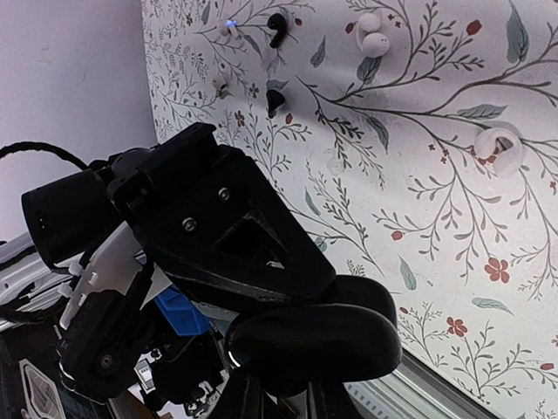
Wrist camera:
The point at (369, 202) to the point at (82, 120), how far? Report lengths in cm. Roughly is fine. Approximately 62 cm
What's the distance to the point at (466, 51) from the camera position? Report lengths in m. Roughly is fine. Approximately 0.12 m
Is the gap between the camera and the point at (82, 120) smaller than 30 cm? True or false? False
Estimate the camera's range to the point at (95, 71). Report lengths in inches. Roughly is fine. Approximately 20 in
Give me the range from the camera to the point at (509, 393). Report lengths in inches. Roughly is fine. Approximately 6 in
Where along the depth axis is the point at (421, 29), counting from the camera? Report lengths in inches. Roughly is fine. Approximately 5 in
